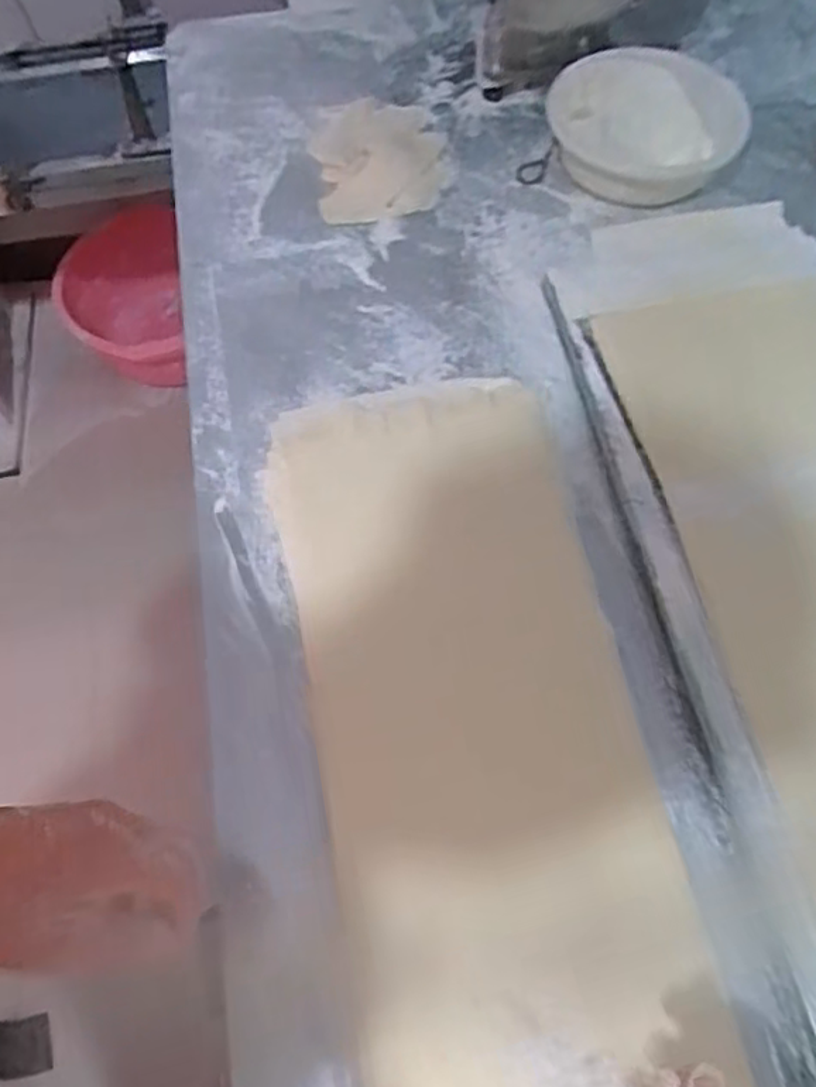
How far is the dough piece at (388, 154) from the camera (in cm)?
83.6
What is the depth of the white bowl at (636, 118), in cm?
81.5
